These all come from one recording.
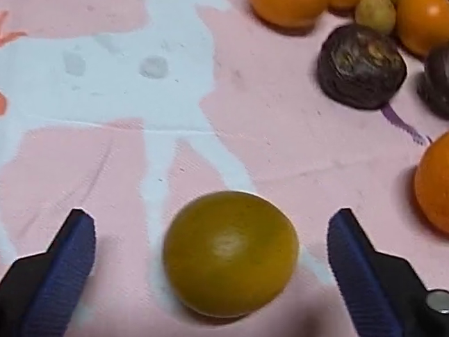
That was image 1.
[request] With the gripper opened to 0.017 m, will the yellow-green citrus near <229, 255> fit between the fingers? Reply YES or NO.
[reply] NO
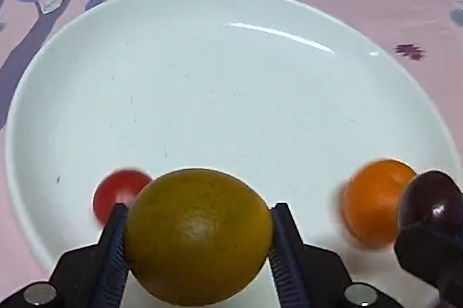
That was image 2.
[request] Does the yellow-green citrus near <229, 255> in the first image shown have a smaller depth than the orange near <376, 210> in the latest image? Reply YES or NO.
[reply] YES
